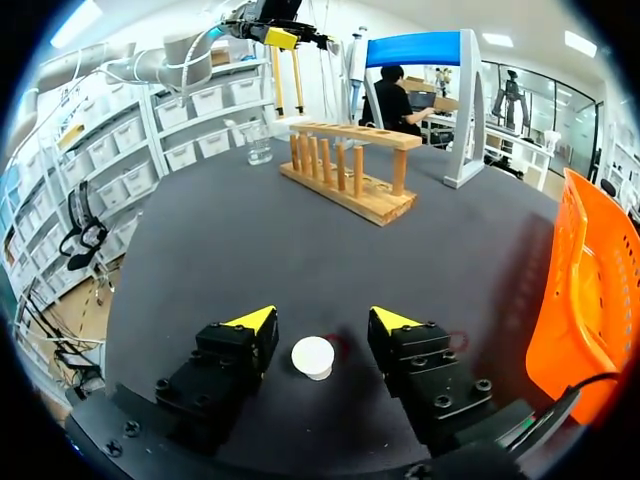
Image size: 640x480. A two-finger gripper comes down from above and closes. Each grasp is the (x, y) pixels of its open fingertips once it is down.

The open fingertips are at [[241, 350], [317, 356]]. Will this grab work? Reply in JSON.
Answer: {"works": false, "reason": "finger_hits_object"}

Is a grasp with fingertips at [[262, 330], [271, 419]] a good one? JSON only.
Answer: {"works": false, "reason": "misses"}

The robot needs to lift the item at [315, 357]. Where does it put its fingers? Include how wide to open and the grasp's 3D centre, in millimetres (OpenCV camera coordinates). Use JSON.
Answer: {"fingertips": [[283, 379], [351, 351]], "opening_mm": 43, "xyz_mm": [-4, 76, 103]}

